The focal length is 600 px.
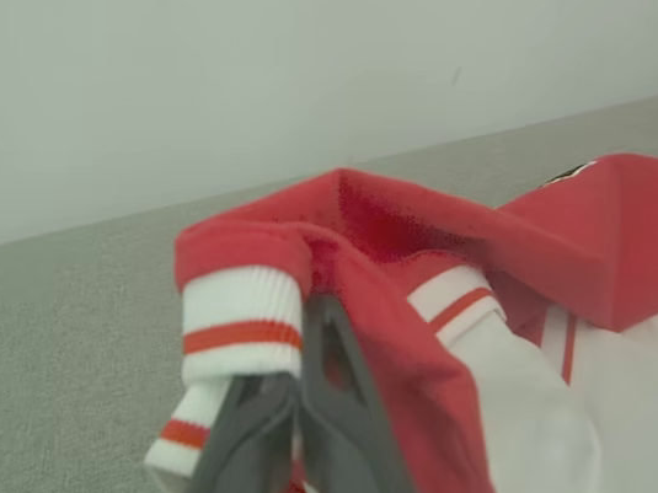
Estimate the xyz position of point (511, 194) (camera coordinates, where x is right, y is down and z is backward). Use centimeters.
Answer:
(11.4, -3.2, -38.4)

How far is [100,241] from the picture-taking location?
1.298 ft

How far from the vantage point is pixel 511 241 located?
0.200 meters

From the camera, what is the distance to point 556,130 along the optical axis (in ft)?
1.557

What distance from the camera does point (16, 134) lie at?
0.525 meters

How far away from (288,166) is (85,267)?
0.288 meters

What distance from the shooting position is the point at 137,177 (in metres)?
0.576

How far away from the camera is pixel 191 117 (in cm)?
56.7

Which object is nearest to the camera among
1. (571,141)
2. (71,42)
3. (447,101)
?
(571,141)

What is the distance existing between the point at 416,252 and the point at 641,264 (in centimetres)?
13.3

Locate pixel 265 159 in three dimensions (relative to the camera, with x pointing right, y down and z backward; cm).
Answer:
(-6.4, -8.7, -60.6)

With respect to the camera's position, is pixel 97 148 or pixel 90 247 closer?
pixel 90 247

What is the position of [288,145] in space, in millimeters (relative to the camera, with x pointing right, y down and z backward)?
(-41, -100, -608)

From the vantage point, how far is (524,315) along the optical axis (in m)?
0.241

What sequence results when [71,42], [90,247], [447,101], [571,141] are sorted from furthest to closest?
[447,101], [71,42], [571,141], [90,247]

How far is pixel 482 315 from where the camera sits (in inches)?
7.41

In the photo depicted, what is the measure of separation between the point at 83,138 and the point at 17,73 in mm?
75

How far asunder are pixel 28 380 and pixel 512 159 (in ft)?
1.127

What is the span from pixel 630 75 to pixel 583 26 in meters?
0.091

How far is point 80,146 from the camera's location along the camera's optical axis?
547 millimetres

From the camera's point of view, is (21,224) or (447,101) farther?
(447,101)

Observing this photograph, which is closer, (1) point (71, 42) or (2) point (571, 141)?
(2) point (571, 141)

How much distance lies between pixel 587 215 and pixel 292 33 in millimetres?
379
